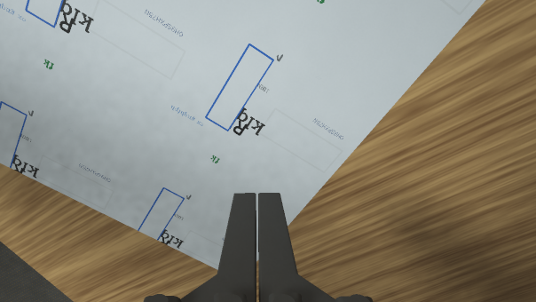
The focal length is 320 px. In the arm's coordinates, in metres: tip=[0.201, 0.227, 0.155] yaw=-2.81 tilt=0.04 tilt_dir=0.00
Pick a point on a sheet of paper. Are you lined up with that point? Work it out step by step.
Sheet of paper: at (209, 67)
Spot straight below the gripper: (262, 116)
Offset right in the picture: about -0.029 m
Offset up in the picture: about 0.028 m
Picture right, in the arm's axes = (cos(yaw), sin(yaw)) = (cos(-2.81), sin(-2.81)) = (-0.946, -0.326)
Picture up, in the arm's axes = (-sin(yaw), cos(yaw)) = (0.326, -0.946)
Move = offset right * picture right + offset up * picture up = -0.029 * (-0.946, -0.326) + 0.028 * (0.326, -0.946) = (0.037, -0.017) m
Target = tip + move = (0.201, 0.227) + (0.037, -0.017) = (0.238, 0.210) m
Distance to move = sqrt(0.037^2 + (-0.017)^2) = 0.041 m
Lined up (within 0.02 m)? 0.041 >= 0.02, so no
